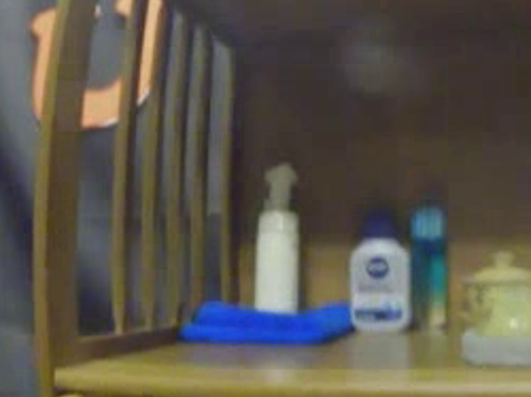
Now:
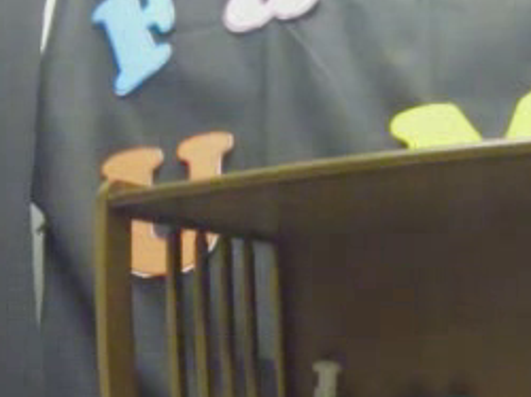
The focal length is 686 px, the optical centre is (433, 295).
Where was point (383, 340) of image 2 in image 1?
[345, 151]
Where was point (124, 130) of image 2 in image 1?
out of view
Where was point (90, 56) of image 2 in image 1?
out of view
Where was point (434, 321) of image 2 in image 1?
[399, 138]
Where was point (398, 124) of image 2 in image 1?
out of view
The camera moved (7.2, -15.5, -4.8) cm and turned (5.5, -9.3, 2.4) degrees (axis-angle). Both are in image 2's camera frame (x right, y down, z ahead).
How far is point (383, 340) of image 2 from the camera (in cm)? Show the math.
Match in image 1: (345, 151)
Lens distortion: too large to triangulate
Depth by eye: about 78.2 cm
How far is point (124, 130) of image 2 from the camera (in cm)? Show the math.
Match in image 1: out of view, so can't triangulate
Depth by eye: about 126.2 cm
